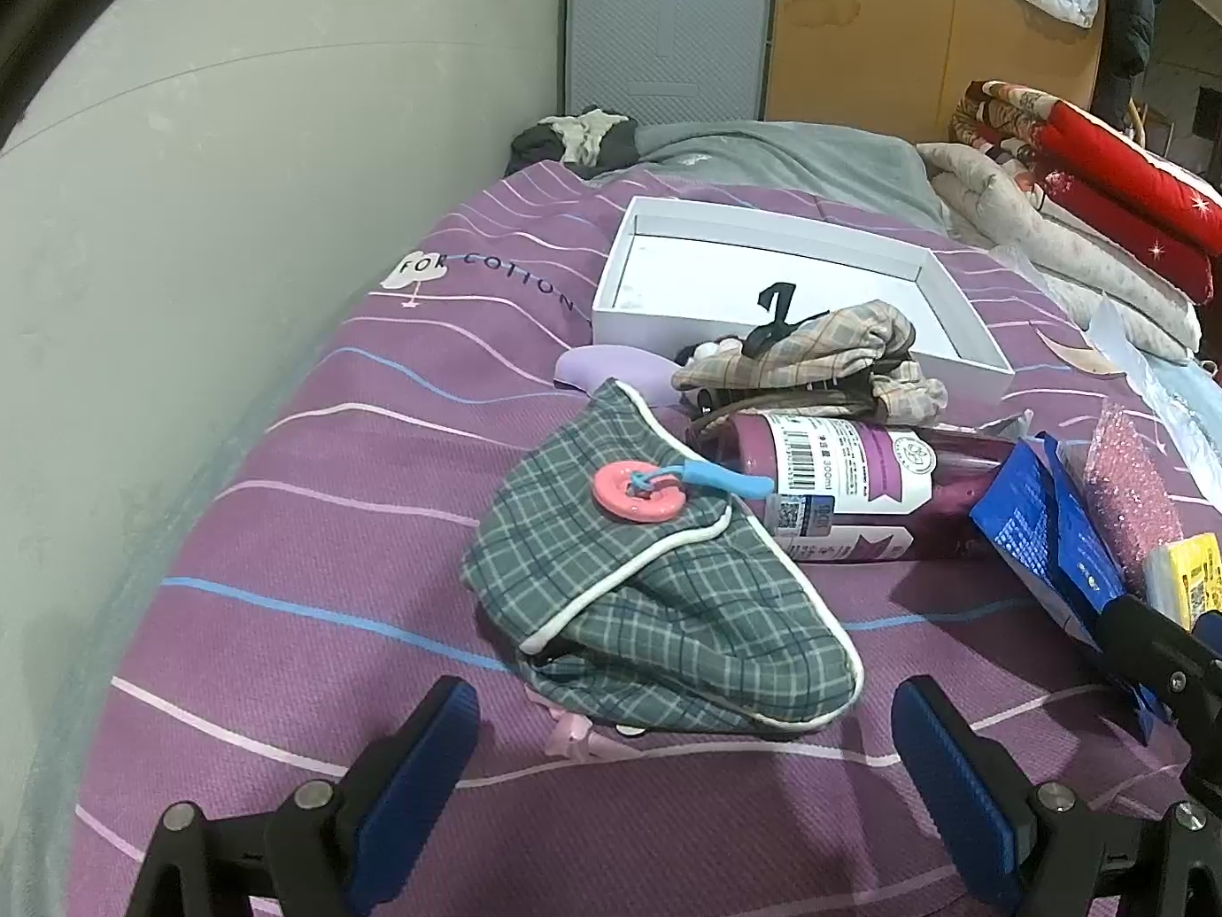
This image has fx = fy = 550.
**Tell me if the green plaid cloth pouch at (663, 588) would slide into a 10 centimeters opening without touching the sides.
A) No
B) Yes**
B) Yes

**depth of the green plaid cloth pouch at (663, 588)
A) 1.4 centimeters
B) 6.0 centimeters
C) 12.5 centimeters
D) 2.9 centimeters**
C) 12.5 centimeters

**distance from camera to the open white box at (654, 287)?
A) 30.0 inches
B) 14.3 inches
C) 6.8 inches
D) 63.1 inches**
B) 14.3 inches

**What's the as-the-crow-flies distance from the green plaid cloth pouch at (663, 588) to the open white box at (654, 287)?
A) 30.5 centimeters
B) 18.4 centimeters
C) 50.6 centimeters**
A) 30.5 centimeters

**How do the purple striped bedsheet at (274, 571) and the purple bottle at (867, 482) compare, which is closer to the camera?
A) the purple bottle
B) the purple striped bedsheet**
B) the purple striped bedsheet

